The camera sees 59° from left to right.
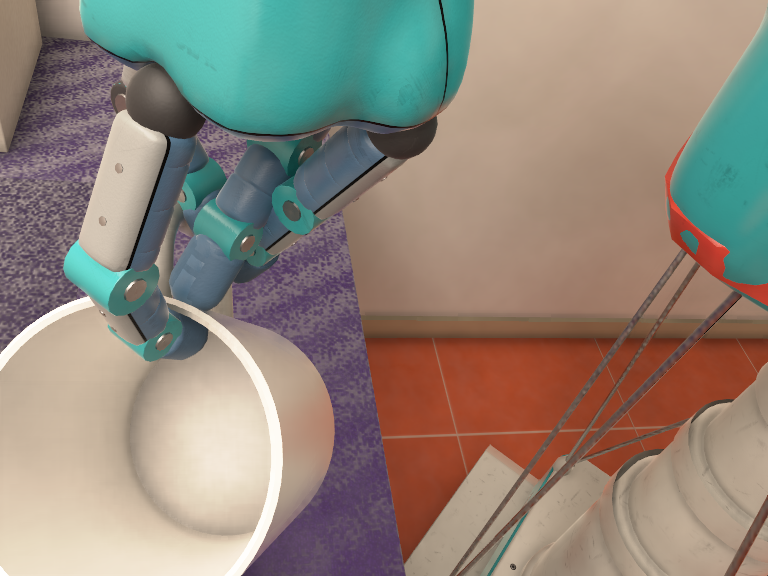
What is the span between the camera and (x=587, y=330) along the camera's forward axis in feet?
5.113

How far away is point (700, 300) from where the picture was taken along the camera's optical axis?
5.120 feet

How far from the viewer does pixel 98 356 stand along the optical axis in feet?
0.753

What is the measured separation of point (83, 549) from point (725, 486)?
0.539 meters

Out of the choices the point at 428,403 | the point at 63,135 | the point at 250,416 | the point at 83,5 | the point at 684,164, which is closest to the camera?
the point at 83,5

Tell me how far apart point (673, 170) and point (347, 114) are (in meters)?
0.355

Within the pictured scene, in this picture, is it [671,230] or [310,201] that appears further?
[671,230]

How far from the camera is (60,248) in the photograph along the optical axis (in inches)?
25.24

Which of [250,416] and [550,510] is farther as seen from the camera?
[550,510]

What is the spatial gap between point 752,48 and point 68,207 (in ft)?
1.979

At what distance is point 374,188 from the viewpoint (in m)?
1.147

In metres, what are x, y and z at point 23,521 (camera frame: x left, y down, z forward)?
(0.105, 0.068, 0.199)

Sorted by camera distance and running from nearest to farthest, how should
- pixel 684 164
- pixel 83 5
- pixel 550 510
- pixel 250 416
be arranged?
pixel 83 5 < pixel 250 416 < pixel 684 164 < pixel 550 510

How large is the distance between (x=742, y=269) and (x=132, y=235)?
0.365m

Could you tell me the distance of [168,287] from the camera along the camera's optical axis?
0.202 m

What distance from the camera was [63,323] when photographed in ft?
0.631

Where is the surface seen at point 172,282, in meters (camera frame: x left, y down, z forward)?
(0.058, -0.002, 0.186)

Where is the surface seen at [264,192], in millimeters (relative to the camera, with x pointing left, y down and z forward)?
(32, -25, 181)

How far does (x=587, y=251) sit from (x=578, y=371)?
0.977 ft

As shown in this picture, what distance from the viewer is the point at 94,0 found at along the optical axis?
0.428 feet

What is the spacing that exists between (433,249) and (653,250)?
472 mm

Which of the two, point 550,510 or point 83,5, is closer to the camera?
point 83,5

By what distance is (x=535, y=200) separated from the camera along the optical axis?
1230mm
